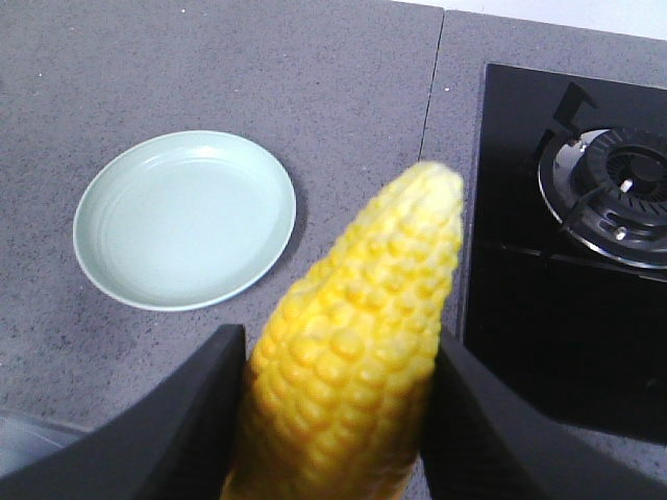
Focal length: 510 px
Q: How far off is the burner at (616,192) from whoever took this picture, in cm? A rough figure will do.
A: About 48 cm
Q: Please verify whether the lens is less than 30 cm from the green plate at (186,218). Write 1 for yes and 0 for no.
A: 0
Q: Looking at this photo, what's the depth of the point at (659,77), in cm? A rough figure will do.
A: About 62 cm
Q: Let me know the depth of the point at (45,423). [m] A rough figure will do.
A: About 0.39 m
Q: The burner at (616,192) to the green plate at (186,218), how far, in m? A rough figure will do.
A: About 0.40 m
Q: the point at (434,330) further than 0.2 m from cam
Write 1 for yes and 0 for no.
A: 0
